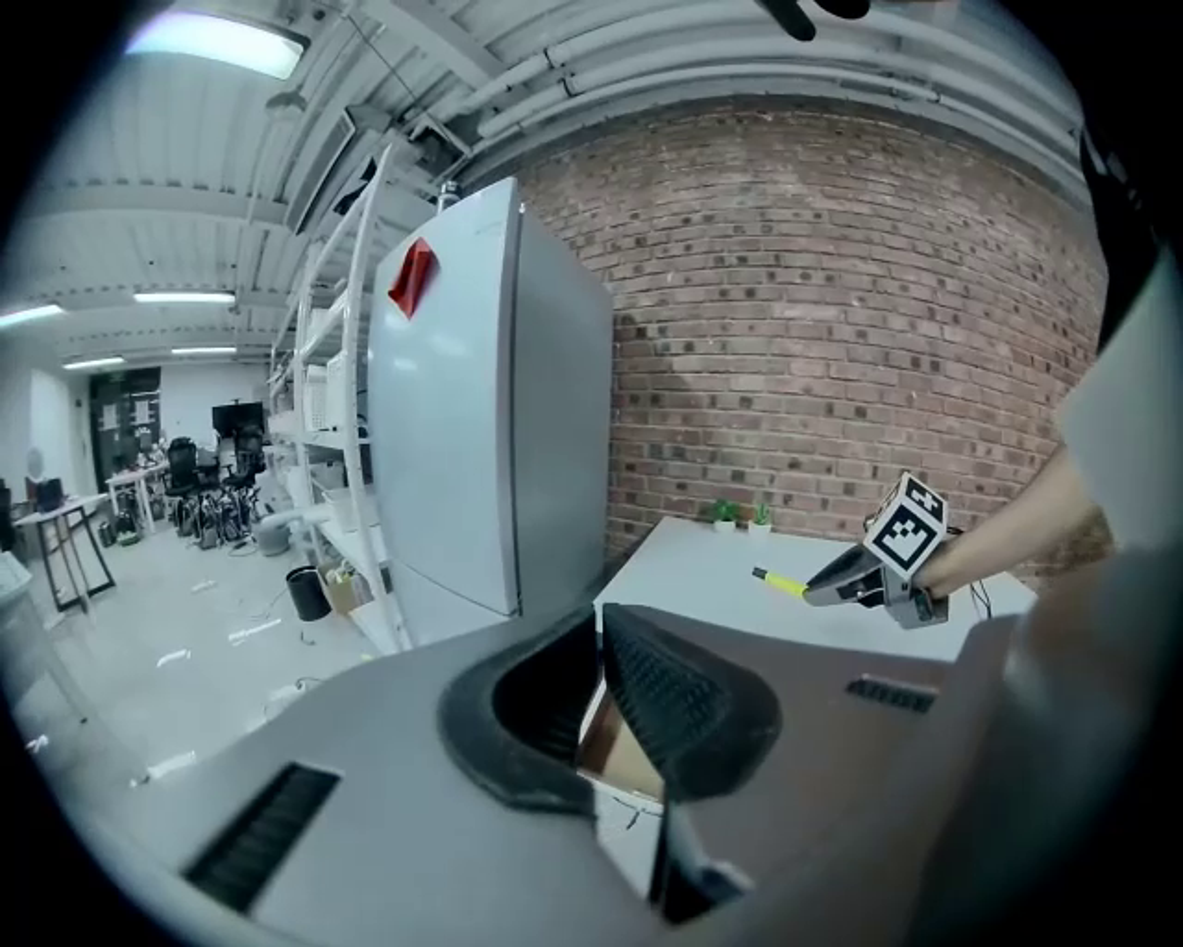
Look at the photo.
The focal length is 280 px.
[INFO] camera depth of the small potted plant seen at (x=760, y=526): 73.3 centimeters
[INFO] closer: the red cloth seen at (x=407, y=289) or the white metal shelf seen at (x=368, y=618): the red cloth
